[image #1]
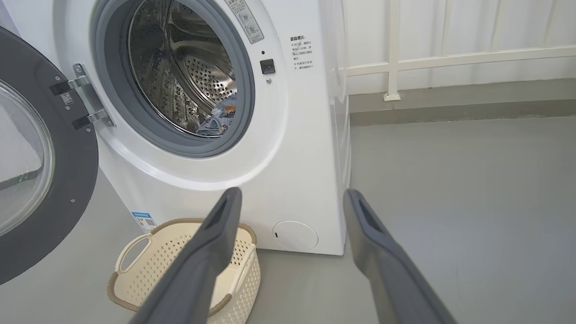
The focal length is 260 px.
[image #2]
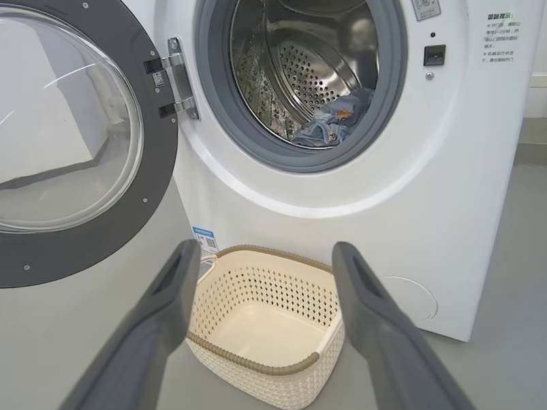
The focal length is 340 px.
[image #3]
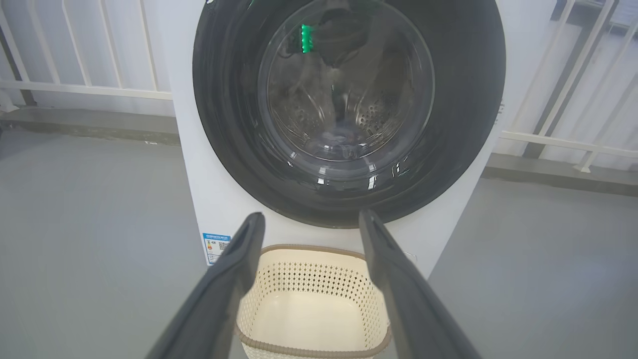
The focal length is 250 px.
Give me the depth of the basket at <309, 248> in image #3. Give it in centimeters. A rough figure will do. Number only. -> 52
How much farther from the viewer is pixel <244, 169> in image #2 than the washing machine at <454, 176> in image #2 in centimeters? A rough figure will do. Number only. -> 18
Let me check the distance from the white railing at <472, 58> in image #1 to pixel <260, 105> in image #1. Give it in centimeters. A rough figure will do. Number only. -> 92
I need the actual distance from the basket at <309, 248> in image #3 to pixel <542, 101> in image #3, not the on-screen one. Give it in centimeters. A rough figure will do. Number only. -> 135
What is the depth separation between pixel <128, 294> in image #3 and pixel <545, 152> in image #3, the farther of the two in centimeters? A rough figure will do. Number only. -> 74
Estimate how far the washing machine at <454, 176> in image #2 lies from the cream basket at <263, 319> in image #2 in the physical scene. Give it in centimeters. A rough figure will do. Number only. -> 41
